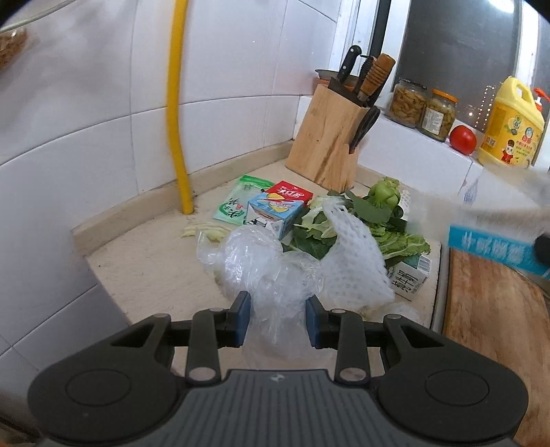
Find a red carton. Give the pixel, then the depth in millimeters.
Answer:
(289, 192), 427 millimeters

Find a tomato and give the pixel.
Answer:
(462,139)

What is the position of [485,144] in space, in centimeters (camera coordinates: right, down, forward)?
(47.2, -20.5, 40.4)

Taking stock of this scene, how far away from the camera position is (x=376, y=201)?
0.33 metres

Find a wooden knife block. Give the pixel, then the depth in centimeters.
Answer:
(330, 137), 48.8 centimeters

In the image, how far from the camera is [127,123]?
0.28 meters

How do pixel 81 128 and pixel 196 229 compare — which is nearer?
pixel 81 128

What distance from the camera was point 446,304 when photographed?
1.017 ft

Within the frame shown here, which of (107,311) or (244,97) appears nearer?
(107,311)

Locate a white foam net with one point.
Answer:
(353, 261)

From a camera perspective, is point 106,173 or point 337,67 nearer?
point 106,173

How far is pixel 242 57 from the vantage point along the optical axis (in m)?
0.38

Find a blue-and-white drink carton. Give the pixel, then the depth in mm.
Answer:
(275, 213), 368 mm

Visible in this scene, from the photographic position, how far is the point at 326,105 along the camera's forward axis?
0.46 metres

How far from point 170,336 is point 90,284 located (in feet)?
1.20

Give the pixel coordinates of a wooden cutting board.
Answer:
[495,308]

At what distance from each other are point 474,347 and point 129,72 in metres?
0.57

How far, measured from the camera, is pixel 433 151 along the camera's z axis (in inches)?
18.75

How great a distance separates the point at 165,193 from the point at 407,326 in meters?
0.39

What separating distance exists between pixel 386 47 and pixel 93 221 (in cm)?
76.6

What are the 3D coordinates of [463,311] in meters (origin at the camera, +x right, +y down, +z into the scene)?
(0.265, 0.108, 0.280)

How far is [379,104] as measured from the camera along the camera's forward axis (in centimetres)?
59.5

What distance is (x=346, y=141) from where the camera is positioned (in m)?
0.47
